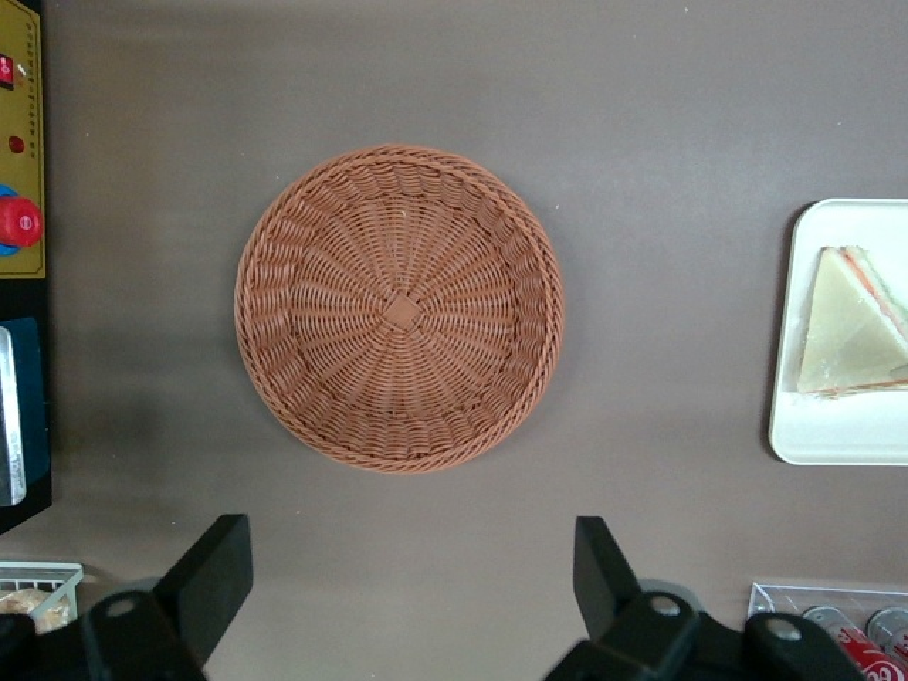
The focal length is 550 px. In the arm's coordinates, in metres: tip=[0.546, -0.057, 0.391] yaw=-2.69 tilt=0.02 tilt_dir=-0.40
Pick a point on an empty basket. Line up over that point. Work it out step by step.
Empty basket: at (399, 307)
Going straight down, the gripper lands at: (448, 343)
Offset right in the image ≈ -0.047 m
Offset up in the image ≈ 0.036 m
Image right, in the arm's axes = (cos(yaw), sin(yaw)) = (cos(-2.69), sin(-2.69)) = (-0.900, -0.436)
Image up, in the arm's axes = (-sin(yaw), cos(yaw)) = (0.436, -0.900)
Move = offset right × image right + offset up × image up = -0.047 × (-0.900, -0.436) + 0.036 × (0.436, -0.900) = (0.058, -0.012) m
New position = tip + move = (0.546, -0.057) + (0.058, -0.012) = (0.604, -0.069) m
Length of the move = √(0.058² + (-0.012)²) = 0.059 m
Lined up already (within 0.02 m)? 0.059 ≥ 0.02, so no
